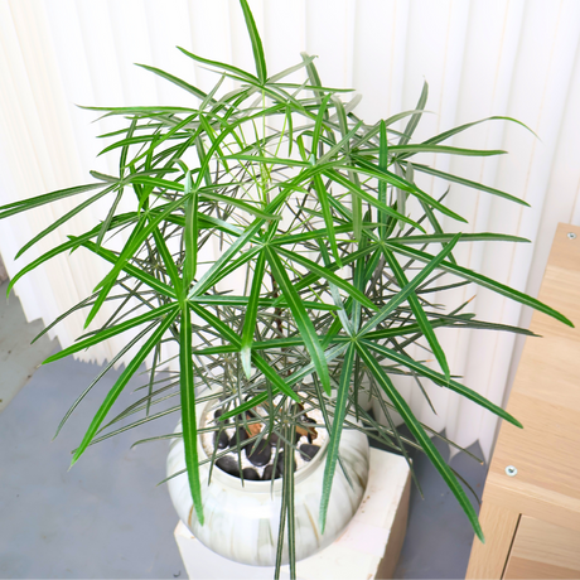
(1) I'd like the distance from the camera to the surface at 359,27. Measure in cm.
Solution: Approximately 124.0 centimetres.
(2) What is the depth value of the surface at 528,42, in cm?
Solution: Approximately 117.6 centimetres.
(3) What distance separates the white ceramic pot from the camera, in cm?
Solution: Approximately 115.9 centimetres.
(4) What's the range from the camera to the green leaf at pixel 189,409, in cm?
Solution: Approximately 82.8 centimetres.
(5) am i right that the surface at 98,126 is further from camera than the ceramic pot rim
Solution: Yes.
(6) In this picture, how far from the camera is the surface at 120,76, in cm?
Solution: Approximately 138.6 centimetres.
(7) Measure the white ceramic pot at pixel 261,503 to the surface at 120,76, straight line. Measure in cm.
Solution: Approximately 64.9 centimetres.
